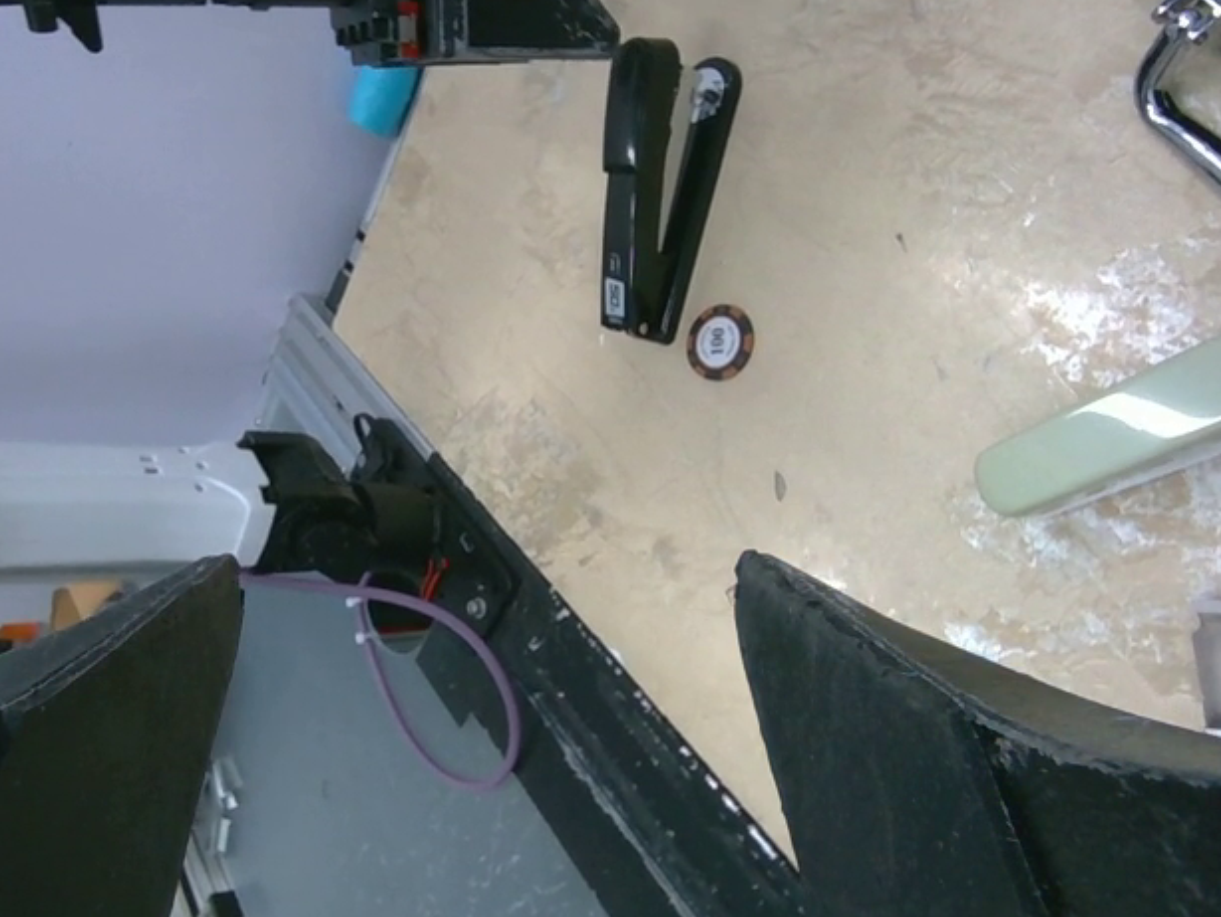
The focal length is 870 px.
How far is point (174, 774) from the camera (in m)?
0.12
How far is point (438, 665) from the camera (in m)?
0.61
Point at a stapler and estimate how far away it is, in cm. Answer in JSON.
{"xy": [651, 251], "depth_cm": 45.3}
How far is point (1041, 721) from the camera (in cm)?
7.7
